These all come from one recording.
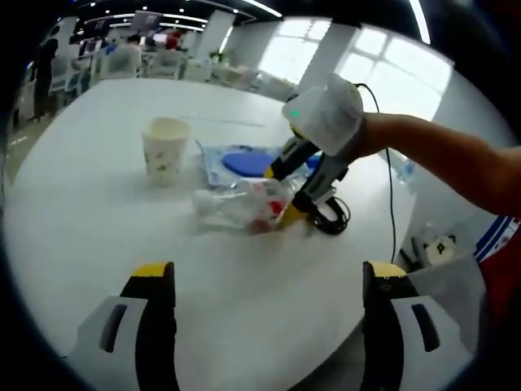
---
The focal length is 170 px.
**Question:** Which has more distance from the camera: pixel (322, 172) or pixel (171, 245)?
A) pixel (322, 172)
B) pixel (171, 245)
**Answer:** A) pixel (322, 172)

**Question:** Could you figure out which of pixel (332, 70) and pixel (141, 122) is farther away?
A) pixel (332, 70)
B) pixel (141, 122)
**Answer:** A) pixel (332, 70)

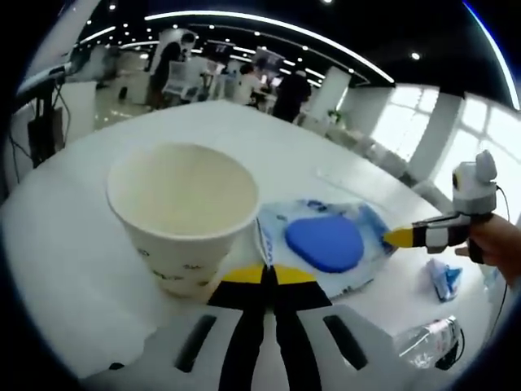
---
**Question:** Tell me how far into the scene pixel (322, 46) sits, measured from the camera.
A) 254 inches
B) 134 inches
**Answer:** B) 134 inches

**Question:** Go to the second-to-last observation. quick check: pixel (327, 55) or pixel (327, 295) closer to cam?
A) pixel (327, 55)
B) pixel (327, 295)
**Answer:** B) pixel (327, 295)

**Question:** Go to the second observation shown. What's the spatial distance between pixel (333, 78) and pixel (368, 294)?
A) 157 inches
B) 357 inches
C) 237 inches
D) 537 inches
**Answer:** C) 237 inches

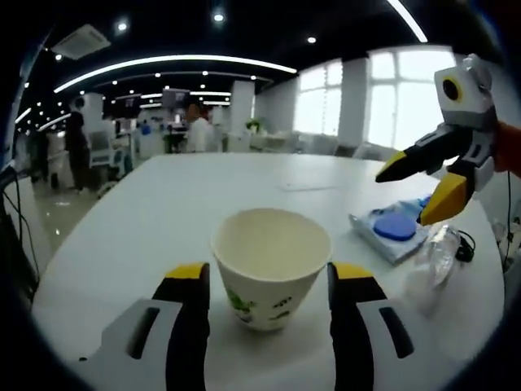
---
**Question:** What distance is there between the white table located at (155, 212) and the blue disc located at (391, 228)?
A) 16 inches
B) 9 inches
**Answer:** A) 16 inches

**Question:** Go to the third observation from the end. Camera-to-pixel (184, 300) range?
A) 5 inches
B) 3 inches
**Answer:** A) 5 inches

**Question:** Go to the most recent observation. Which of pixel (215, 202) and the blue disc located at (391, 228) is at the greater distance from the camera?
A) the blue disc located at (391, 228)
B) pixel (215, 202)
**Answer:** B) pixel (215, 202)

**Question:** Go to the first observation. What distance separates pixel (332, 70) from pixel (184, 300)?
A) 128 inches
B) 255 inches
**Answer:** A) 128 inches

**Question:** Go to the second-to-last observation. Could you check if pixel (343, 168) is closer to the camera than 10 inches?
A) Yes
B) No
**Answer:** B) No

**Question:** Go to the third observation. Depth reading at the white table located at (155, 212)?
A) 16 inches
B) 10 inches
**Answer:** B) 10 inches

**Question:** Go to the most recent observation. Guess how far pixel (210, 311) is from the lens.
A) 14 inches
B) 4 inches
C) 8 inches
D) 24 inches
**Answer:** B) 4 inches

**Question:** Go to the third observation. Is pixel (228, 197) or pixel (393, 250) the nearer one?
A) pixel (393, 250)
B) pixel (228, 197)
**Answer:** A) pixel (393, 250)

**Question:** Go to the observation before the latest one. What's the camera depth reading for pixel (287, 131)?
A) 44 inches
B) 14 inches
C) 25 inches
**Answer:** C) 25 inches

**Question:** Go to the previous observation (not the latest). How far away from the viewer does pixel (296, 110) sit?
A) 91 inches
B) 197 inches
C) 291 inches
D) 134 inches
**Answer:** A) 91 inches

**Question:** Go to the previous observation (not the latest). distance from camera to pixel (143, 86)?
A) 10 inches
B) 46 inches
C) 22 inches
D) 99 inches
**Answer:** D) 99 inches

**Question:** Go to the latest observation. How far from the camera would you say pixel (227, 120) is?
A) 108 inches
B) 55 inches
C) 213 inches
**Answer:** C) 213 inches

